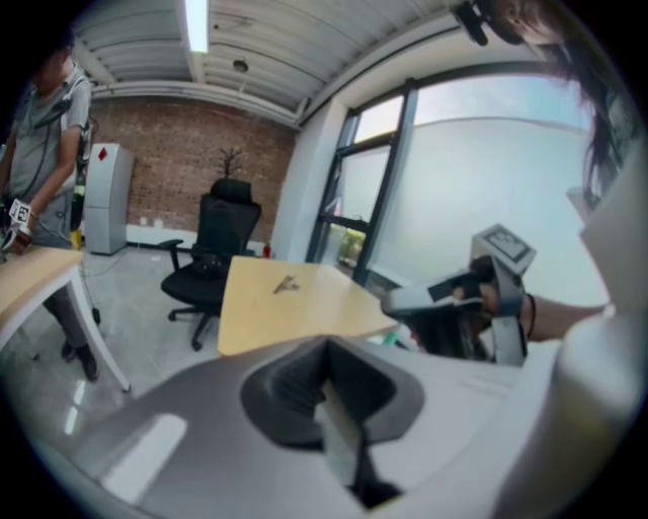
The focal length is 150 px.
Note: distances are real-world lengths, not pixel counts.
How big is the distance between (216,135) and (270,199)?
143.7 cm

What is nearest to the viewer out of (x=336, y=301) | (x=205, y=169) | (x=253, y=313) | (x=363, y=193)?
(x=253, y=313)

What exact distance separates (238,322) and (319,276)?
50.3 cm

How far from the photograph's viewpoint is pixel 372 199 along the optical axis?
136.4 centimetres

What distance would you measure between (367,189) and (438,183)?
71.5 cm

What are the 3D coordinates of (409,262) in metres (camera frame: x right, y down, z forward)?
(0.593, 0.013, 1.003)

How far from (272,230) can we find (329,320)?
266.3cm

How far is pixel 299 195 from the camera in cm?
182.5

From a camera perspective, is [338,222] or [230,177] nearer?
[338,222]

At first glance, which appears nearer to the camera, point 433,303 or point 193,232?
point 433,303

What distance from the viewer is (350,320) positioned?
473 millimetres

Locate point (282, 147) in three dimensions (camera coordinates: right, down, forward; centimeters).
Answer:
(-76.2, -201.7, 232.0)

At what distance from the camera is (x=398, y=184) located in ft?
3.564

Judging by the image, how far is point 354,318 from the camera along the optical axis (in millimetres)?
489

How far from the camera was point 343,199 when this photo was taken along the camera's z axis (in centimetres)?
171.3

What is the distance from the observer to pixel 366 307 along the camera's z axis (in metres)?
0.581

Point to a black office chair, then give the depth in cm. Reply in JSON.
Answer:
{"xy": [218, 243], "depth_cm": 107.9}

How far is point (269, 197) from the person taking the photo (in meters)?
2.534
